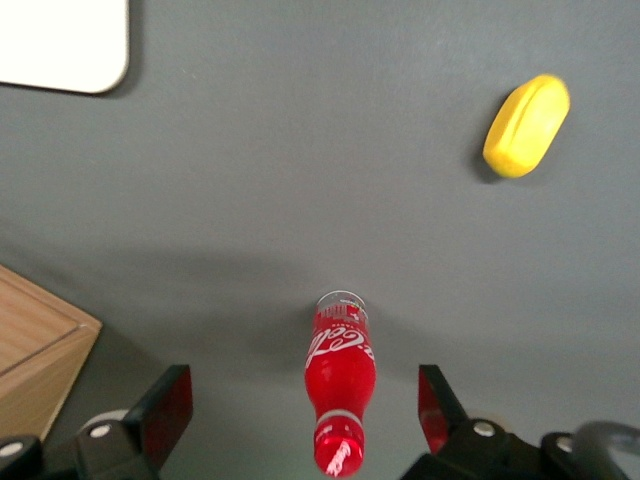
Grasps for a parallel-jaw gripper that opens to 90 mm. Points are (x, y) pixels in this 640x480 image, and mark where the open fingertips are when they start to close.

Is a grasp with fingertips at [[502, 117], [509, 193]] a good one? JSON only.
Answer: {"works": false, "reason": "finger_hits_object"}

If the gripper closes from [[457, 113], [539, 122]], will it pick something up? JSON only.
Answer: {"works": false, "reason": "finger_hits_object"}

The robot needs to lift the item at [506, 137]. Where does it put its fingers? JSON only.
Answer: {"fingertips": [[480, 119], [561, 128]]}

